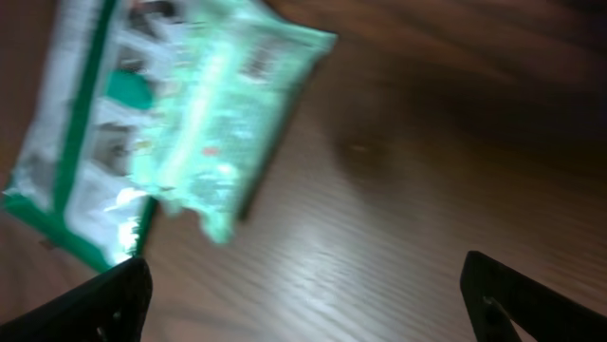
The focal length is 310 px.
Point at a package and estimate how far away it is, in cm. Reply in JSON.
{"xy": [72, 194], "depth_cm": 22.7}
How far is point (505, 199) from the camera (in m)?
0.14
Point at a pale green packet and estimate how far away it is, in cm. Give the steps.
Location: (205, 145)
Edges: (173, 83), (274, 138)
Apparent span = √((274 - 173)² + (138 - 83)²) = 115 px
True span ≈ 6.9 cm
Distance = focal length × true span / apparent span = 310 × 6.9 / 115 = 18.6 cm
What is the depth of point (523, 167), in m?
0.14
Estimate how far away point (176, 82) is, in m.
0.18
